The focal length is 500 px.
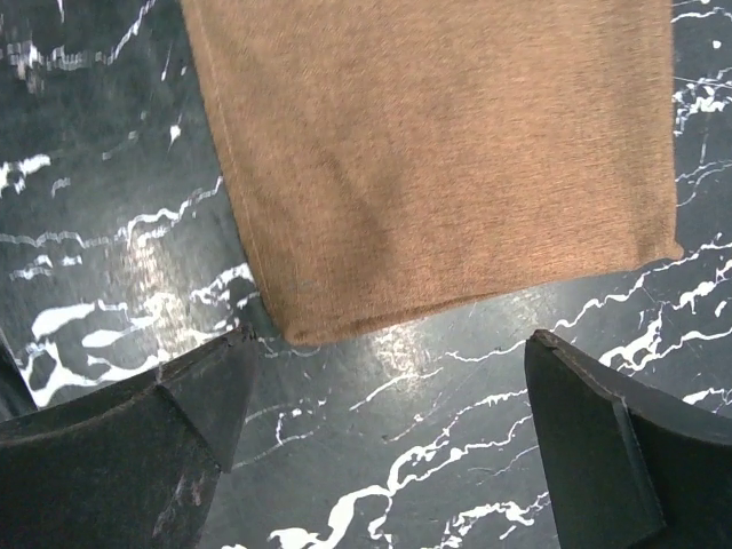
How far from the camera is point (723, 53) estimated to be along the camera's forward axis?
286mm

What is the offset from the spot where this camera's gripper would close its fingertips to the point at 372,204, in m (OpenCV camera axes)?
(-0.003, -0.053, 0.094)

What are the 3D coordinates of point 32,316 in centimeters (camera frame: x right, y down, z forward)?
(-14.6, 1.8, 23.2)

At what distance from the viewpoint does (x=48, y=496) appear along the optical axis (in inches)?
2.64

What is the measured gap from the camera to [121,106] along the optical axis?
23.0 centimetres

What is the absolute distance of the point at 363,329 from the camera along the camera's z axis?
25.8 cm

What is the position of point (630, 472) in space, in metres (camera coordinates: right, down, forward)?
(0.043, 0.032, 0.075)

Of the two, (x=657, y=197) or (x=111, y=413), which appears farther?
(x=657, y=197)

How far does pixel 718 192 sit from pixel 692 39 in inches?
3.75

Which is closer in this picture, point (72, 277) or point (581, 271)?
point (72, 277)

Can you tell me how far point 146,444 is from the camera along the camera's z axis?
91 millimetres

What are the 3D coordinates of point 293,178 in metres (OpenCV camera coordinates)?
(-0.034, -0.045, 0.241)

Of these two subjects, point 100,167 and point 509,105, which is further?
point 509,105

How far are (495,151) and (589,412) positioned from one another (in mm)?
187

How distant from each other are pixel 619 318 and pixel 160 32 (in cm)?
28.6

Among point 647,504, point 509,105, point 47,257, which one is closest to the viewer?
point 647,504

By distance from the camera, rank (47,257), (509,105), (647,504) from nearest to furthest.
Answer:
(647,504) → (47,257) → (509,105)

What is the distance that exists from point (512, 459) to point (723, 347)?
0.165 metres

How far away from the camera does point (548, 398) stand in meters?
0.121

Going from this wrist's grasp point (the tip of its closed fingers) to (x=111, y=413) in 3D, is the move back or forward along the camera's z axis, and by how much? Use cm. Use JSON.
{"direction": "back", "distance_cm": 6.3}

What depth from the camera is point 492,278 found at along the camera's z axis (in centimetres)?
24.9

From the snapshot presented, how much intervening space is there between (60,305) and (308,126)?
0.138 m

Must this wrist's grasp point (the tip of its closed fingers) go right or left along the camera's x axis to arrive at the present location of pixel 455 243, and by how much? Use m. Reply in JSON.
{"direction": "right", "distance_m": 0.038}

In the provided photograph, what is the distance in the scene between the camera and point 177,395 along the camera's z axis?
0.333 ft

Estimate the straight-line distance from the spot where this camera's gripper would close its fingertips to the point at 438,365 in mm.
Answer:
129

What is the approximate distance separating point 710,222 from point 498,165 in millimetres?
158

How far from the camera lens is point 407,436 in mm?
270
